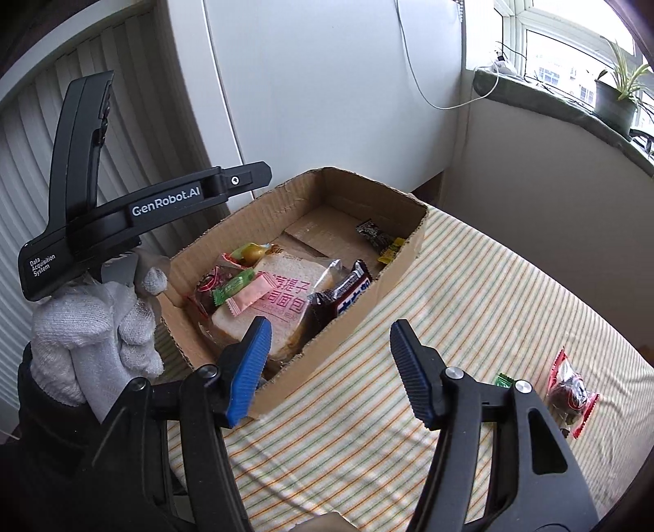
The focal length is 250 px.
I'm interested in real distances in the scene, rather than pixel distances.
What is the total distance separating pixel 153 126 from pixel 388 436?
46.4 cm

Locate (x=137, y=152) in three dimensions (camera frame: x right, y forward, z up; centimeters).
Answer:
(-28.8, 27.3, 15.9)

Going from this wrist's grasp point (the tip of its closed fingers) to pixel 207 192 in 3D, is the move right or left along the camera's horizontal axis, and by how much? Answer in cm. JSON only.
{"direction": "left", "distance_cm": 6.0}

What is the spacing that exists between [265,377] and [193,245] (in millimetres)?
153

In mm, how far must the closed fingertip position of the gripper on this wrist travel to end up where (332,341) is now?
68

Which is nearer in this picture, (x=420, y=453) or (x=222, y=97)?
(x=420, y=453)

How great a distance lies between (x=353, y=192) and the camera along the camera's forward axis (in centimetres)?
31.3

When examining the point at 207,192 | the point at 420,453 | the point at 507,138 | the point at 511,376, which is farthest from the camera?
the point at 507,138

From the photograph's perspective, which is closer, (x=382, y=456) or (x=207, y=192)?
(x=207, y=192)

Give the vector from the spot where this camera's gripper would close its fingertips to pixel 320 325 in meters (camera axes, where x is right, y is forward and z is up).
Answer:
(-0.007, 0.069, -0.017)

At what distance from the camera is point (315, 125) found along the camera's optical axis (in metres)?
0.322

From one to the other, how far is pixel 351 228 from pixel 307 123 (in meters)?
0.160

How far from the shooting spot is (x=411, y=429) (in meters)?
0.157

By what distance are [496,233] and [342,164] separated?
57.0 cm

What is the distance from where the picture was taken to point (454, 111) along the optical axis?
1.764 feet

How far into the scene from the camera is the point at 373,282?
0.616ft

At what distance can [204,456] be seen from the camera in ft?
0.136

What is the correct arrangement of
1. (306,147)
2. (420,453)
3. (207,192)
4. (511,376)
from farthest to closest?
(306,147) → (511,376) → (420,453) → (207,192)

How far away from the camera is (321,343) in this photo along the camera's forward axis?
0.557 feet

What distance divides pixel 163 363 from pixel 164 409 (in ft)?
0.680

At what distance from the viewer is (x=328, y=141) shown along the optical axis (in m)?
0.355

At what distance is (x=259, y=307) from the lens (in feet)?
0.667

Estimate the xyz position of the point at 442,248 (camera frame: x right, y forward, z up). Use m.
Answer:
(0.140, 0.286, 0.012)

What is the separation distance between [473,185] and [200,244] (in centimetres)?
73.8

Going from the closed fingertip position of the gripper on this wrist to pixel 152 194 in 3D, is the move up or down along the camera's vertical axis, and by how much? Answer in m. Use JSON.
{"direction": "up", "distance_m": 0.064}

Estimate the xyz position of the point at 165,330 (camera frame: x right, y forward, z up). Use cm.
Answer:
(-19.0, 24.0, -8.4)

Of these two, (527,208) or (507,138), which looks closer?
(507,138)
